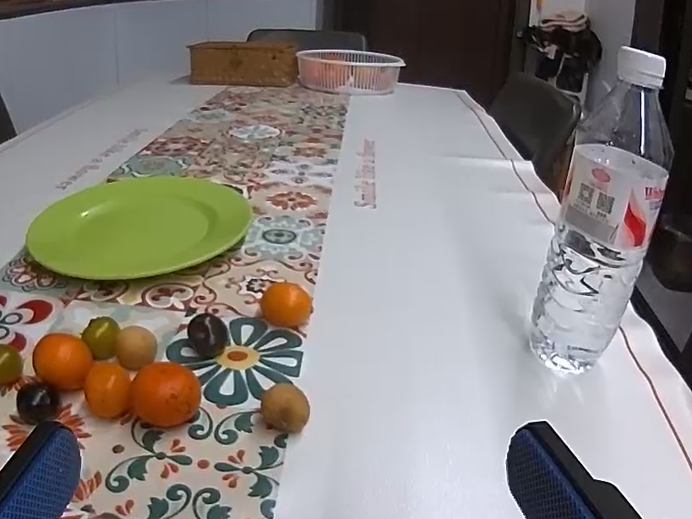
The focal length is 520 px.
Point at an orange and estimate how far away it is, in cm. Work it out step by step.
Pixel: (166, 394)
Edge pixels: (166, 362), (166, 427)
Size in the image = 427 - 362 = 65 px
Real size ≈ 3.6 cm
Depth = focal length · real size / size in the image = 520 · 3.6 / 65 = 28.8 cm
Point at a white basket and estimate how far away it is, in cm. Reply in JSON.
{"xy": [326, 69], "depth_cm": 113.0}
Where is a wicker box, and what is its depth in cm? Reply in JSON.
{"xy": [218, 62], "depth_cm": 117.9}
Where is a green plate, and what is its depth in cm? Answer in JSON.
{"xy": [152, 226], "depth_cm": 49.9}
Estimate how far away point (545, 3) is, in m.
1.999
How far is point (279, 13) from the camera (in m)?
1.975
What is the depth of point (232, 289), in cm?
41.3
